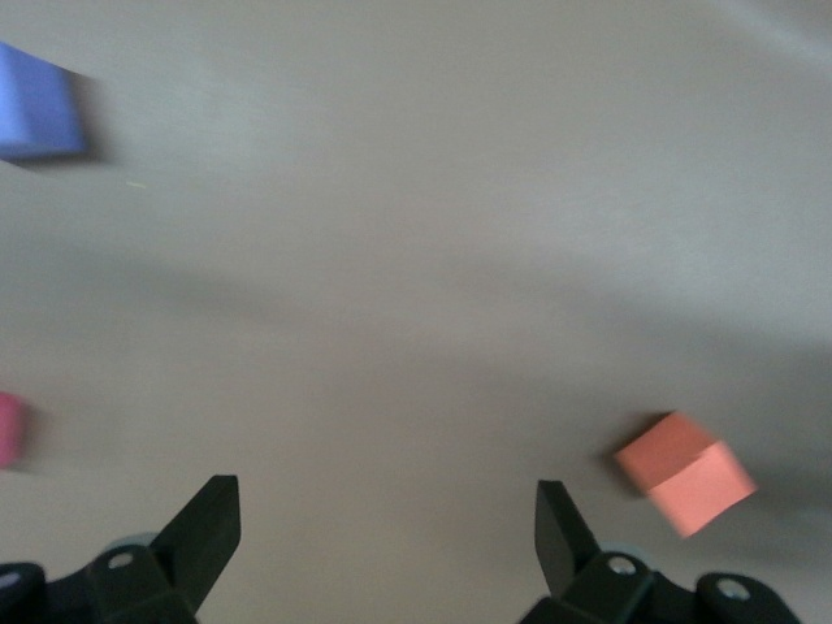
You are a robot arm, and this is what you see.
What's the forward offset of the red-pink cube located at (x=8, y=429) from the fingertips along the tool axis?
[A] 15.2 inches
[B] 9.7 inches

[B] 9.7 inches

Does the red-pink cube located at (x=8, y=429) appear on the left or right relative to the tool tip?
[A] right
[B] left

[B] left

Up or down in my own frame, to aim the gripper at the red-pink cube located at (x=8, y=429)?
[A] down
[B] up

[A] down

